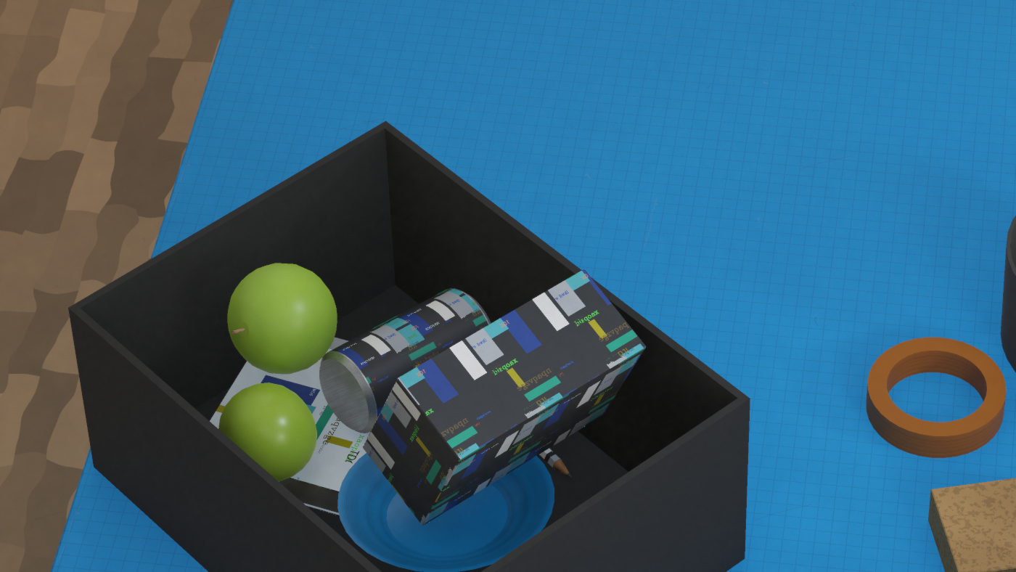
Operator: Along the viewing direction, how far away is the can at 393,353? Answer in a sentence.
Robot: The can at 393,353 lies at roughly 2.54 m from the camera.
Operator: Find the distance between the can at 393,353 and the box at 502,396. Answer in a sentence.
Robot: Between the can at 393,353 and the box at 502,396, the distance is 0.16 m.
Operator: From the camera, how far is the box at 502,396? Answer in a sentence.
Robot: The camera's distance to the box at 502,396 comes out to 2.40 m.
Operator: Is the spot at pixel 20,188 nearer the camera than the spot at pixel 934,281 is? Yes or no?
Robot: no
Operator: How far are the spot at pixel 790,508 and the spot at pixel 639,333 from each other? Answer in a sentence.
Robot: In the real scene, the spot at pixel 790,508 and the spot at pixel 639,333 are separated by 0.20 m, point to point.
